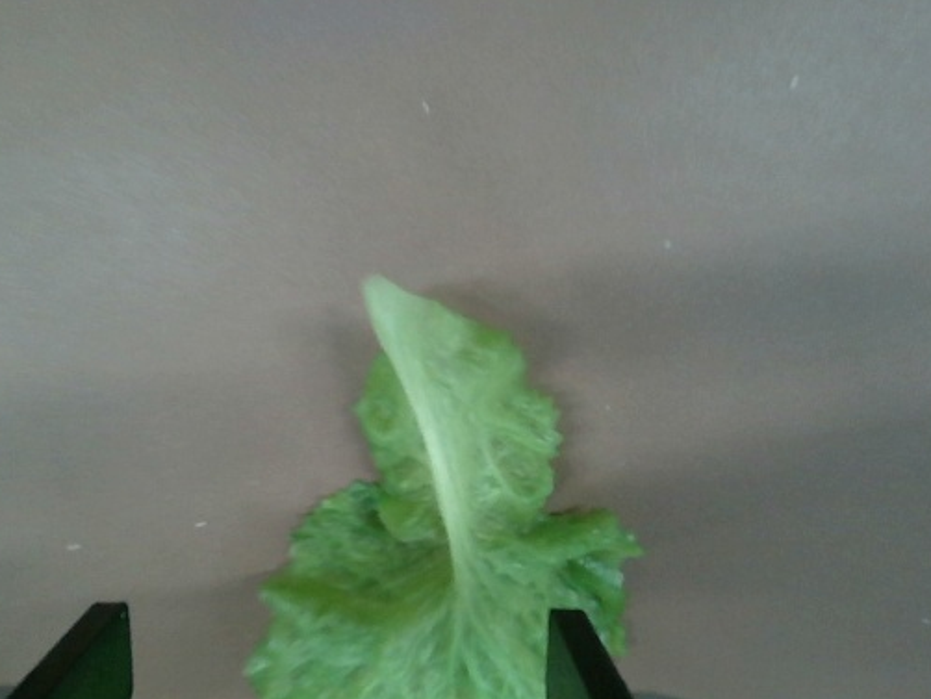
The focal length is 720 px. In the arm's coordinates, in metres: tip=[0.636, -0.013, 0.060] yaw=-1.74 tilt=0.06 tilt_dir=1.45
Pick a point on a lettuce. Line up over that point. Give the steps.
Lettuce: pixel (418, 586)
Where the gripper would land: (366, 536)
Error right in the image: about 0.016 m
Error up in the image: about -0.011 m
Image right, in the arm's axes = (cos(yaw), sin(yaw)) = (cos(-1.74), sin(-1.74)) = (-0.168, -0.986)
Image up, in the arm's axes = (-sin(yaw), cos(yaw)) = (0.986, -0.168)
Move = error right * image right + error up * image up = 0.016 * (-0.168, -0.986) + (-0.011) * (0.986, -0.168) = (-0.014, -0.014) m
New position = tip + move = (0.636, -0.013) + (-0.014, -0.014) = (0.622, -0.027) m
Length of the move = sqrt((-0.014)^2 + (-0.014)^2) = 0.01980 m
Lined up to begin with (within 0.02 m)? 0.01980 < 0.02, so yes
